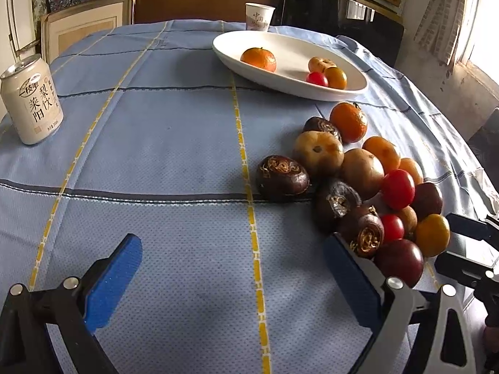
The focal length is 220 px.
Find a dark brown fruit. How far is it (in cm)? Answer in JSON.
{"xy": [281, 179], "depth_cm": 15.8}
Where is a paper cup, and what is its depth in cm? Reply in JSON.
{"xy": [259, 15], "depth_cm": 43.0}
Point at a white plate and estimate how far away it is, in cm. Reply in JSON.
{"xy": [293, 53], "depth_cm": 38.9}
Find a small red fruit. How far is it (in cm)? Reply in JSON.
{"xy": [315, 77], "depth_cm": 26.0}
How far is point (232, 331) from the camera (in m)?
0.102
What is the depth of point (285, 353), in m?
0.092
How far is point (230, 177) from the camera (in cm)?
17.9
